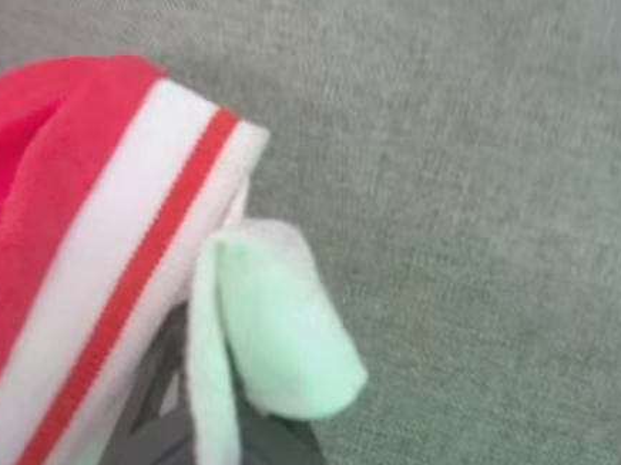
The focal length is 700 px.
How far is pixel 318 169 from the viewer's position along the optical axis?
0.141 meters

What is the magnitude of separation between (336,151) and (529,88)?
0.128 feet

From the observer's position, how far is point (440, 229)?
140 millimetres

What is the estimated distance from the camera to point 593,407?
13.6 cm

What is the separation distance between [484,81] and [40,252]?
9.5 centimetres

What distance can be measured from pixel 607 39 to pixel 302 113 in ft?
0.199

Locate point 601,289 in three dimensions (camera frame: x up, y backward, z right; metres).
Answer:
(-0.010, -0.138, 0.053)

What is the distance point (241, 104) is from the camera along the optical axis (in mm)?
143

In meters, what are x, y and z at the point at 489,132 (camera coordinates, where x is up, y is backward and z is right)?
(0.019, -0.142, 0.034)

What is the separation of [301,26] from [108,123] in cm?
6.7

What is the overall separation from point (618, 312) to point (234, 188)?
0.082 m

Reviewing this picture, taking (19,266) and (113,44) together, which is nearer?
(19,266)

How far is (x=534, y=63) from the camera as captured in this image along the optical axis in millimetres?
144

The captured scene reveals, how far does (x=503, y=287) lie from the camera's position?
0.138 metres

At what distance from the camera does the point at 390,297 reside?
13.8cm

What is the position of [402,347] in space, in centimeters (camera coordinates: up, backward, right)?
(-2.2, -13.7, 1.7)

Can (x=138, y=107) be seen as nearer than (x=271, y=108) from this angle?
Yes

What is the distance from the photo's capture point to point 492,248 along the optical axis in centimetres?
13.9

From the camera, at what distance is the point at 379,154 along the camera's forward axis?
142mm

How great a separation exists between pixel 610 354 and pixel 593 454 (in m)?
0.018
